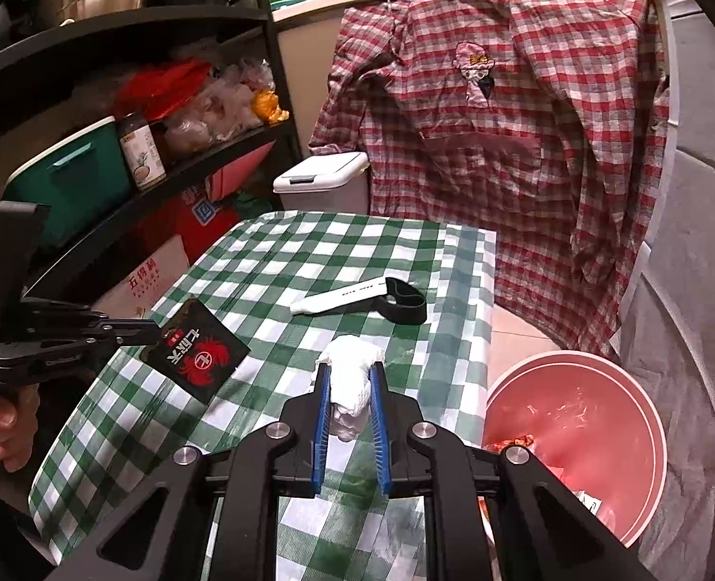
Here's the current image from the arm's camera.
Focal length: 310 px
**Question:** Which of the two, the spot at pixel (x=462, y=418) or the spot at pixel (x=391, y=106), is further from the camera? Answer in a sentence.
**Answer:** Comparing the spot at pixel (x=462, y=418) with the spot at pixel (x=391, y=106), the object at greater depth is the spot at pixel (x=391, y=106).

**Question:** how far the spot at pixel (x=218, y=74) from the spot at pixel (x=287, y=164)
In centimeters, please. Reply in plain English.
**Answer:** Straight-line distance, the spot at pixel (x=218, y=74) to the spot at pixel (x=287, y=164): 38.5 centimeters.

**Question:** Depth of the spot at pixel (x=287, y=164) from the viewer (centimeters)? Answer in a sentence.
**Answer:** Measured from the camera, the spot at pixel (x=287, y=164) is 87.6 centimeters away.

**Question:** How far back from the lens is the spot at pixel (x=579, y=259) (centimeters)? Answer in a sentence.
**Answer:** The spot at pixel (x=579, y=259) sits 44.7 centimeters from the camera.

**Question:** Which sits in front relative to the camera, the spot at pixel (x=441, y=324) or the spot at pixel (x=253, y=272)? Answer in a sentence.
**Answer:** Between the spot at pixel (x=441, y=324) and the spot at pixel (x=253, y=272), the one closer to the camera is the spot at pixel (x=441, y=324).

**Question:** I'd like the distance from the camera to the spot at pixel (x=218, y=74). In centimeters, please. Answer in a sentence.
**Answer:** The estimated depth of the spot at pixel (x=218, y=74) from the camera is 67.6 centimeters.

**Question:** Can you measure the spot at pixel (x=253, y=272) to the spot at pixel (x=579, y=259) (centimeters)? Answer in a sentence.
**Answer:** A string stretched from the spot at pixel (x=253, y=272) to the spot at pixel (x=579, y=259) would measure 56.3 centimeters.

